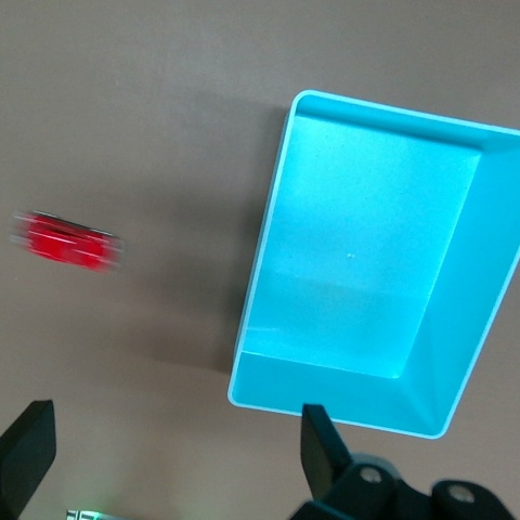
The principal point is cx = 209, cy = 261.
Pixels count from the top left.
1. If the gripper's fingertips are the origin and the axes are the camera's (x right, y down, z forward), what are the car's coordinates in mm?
(-179, -88, 338)
